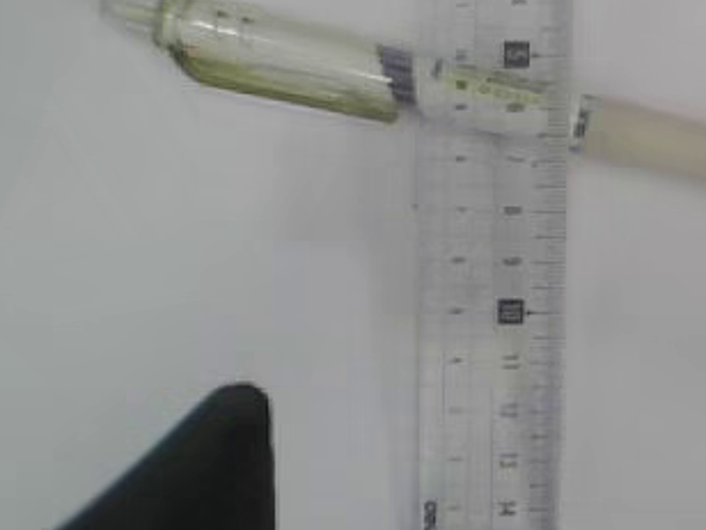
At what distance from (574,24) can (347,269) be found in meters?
0.067

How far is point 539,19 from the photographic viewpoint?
20.7 cm

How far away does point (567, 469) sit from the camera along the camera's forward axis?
0.227m

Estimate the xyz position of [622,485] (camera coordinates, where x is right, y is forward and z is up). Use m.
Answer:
(0.054, 0.226, -0.044)

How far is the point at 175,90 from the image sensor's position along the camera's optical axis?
22.7 cm

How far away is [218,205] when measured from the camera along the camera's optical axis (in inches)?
8.99

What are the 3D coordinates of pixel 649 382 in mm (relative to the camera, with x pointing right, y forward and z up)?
(59, 224, -24)

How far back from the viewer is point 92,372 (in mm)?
234

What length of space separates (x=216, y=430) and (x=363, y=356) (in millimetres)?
121

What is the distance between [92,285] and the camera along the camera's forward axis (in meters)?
0.232

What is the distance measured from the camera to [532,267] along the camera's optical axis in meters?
0.219

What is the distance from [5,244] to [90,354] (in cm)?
2.7

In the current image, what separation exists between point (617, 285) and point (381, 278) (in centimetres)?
4.7

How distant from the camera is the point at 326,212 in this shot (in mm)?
226

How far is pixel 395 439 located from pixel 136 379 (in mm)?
52

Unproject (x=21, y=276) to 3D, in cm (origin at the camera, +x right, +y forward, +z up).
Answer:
(-6.4, 23.4, -0.2)

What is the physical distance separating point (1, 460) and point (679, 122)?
5.84 inches

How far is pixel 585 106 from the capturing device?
21.2 cm
